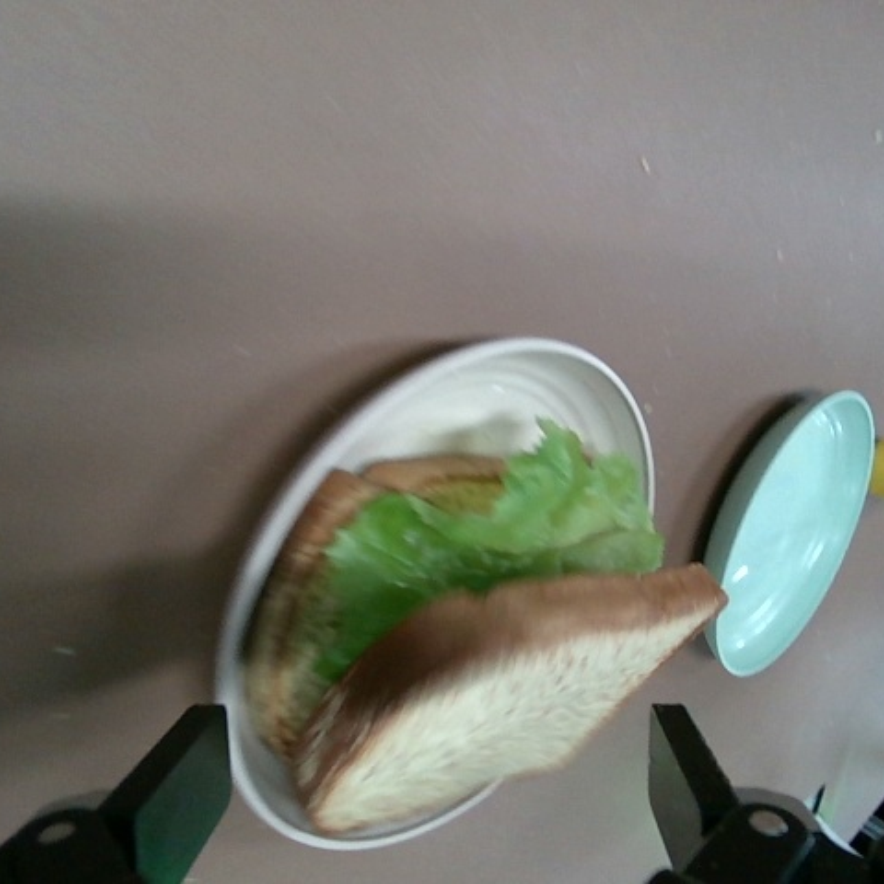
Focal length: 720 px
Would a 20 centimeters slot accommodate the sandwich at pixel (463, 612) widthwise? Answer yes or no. yes
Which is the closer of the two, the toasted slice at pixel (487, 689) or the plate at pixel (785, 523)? The toasted slice, I think.
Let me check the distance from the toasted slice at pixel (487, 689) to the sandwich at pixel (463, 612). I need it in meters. 0.021 meters
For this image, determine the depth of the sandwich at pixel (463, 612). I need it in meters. Depth: 0.192 meters.
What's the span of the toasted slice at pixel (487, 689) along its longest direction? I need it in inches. Estimated 5.5 inches.
